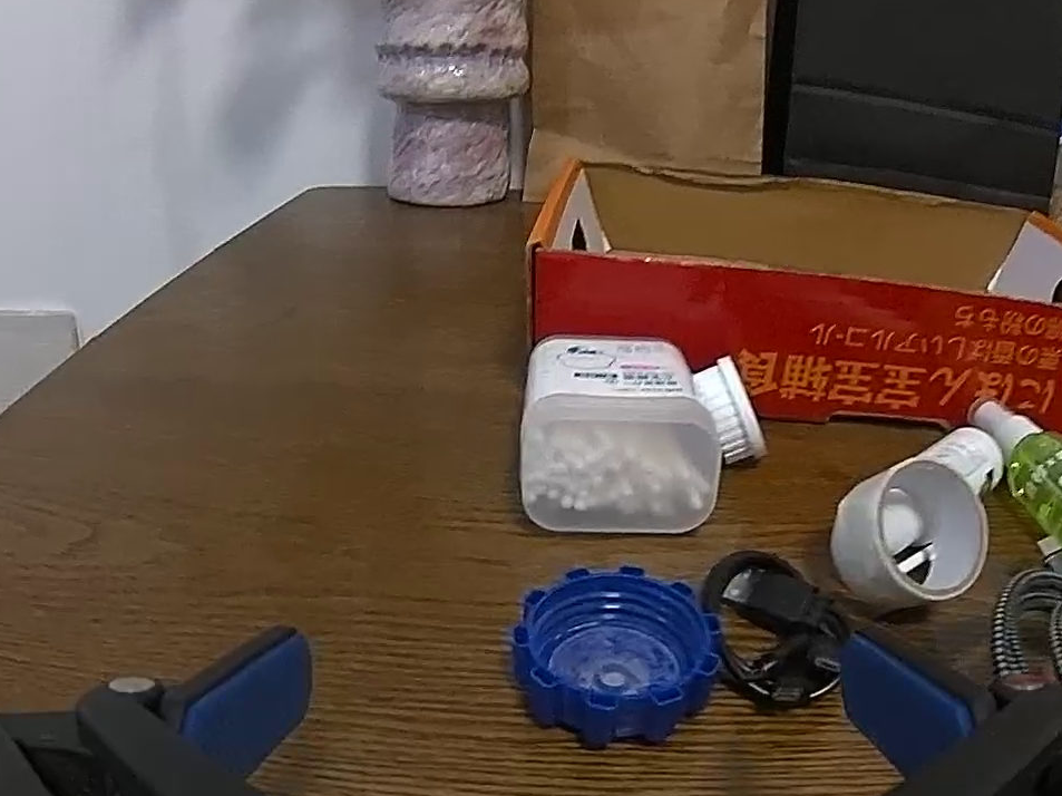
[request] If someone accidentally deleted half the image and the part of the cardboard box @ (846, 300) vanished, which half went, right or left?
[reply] right
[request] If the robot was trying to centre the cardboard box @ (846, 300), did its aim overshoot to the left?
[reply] yes
